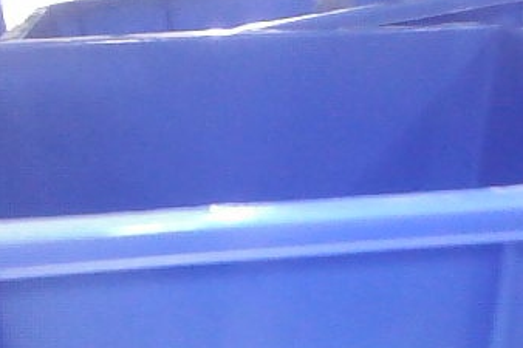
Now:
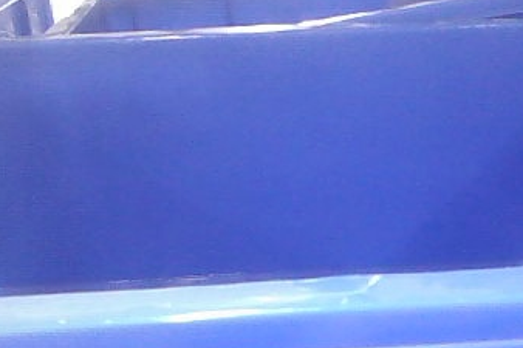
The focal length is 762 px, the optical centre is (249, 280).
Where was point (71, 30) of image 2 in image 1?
[24, 35]
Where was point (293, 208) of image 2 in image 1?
[223, 188]
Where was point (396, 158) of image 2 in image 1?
[310, 144]
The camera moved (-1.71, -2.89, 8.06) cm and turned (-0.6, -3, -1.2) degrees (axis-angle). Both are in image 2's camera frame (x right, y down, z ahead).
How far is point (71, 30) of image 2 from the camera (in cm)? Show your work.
In image 1: (24, 35)
Lens distortion: small
Without the rotation = (24, 35) rotated by (0.6, 3, 1.2) degrees = (71, 25)
Shift in y = 25 - 30 = -5 px, too small to triangulate
Estimated depth ≈ 66.4 cm
